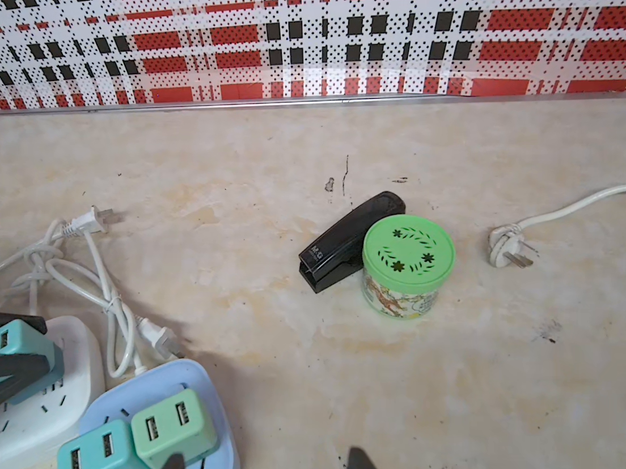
[request] Would shoving the green charger at pixel 173,435 leftward bring it closer to the middle of the picture?
[reply] no
[request] If objects in the photo were listed from top to bottom, which of the white socket block at pixel 73,399 or the black stapler would come later?
[reply] the white socket block
[request] If you convert top-origin pixel y to y-up coordinates using y' = height - y, which has the smaller y', the green charger at pixel 173,435 or the black stapler?
[reply] the green charger
[request] Drawing a vertical line through the white socket block at pixel 73,399, how many of the black stapler and the white socket block at pixel 73,399 lie strictly to its left in the picture: one or none?
[reply] none
[request] If I tell someone to run a cable straight from the camera to one object, which needs more cable, the teal charger at pixel 102,467 or the black stapler?
[reply] the black stapler
[request] To push the teal charger at pixel 102,467 away from the black stapler, which side of the teal charger at pixel 102,467 does my hand go on, left or right, from the camera's view?
[reply] right
